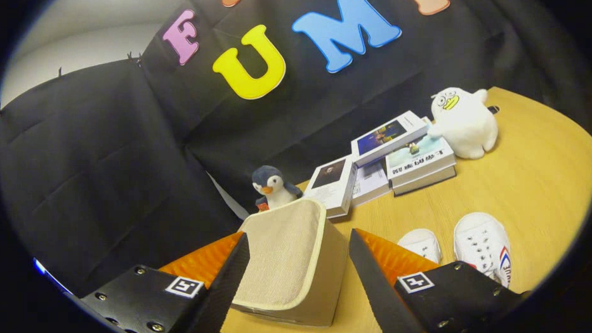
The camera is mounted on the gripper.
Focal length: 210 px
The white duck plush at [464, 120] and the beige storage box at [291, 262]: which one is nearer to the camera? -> The beige storage box
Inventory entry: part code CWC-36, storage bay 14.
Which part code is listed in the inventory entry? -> The part code listed is CWC-36.
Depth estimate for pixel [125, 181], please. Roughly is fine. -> 30 inches
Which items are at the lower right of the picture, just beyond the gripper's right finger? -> A pair of white sneakers
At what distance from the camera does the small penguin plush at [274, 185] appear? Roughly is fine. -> 26 inches
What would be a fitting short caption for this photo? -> Gripper over a cluttered tabletop
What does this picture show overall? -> A robot gripper reaches toward a beige box on a wooden table that also holds plush toys, books and white sneakers, with colorful letters on a black cloth behind.
